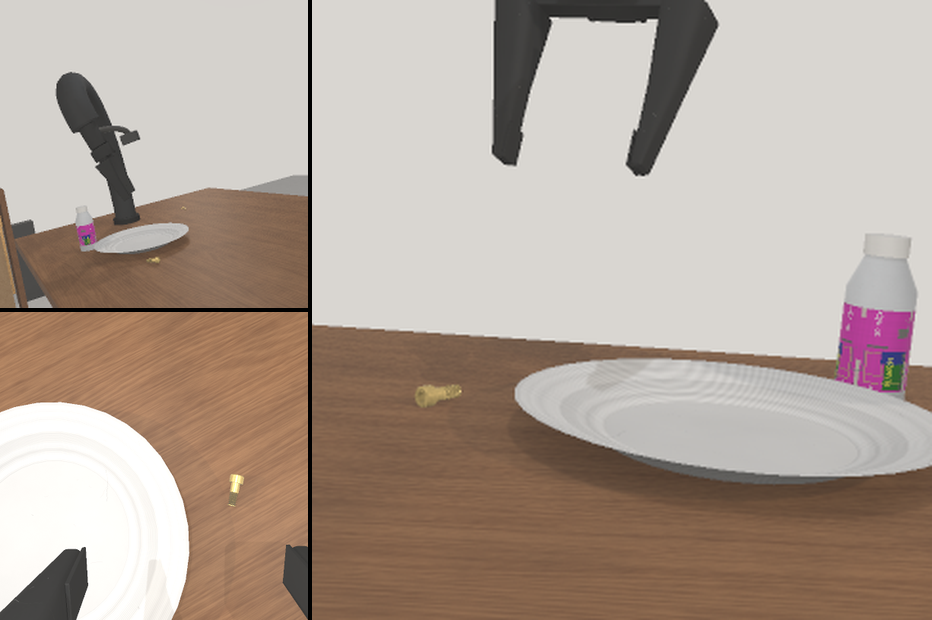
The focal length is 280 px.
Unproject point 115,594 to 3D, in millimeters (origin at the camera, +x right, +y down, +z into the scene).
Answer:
(-33, 111, 246)

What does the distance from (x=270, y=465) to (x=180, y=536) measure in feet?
0.359

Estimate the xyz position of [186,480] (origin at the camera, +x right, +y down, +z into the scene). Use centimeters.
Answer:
(3.1, 1.3, 26.0)

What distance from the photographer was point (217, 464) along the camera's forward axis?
261 mm

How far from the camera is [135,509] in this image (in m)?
0.251

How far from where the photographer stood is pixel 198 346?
0.904 ft

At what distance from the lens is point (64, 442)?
0.846 feet

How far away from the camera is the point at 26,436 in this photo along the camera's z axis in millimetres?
257

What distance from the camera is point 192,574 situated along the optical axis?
0.251 meters

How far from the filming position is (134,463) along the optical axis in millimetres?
249

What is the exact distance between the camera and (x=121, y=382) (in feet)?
0.897

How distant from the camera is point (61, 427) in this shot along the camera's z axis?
0.838 feet

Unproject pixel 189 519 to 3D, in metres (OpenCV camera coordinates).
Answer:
(0.033, 0.049, 0.256)
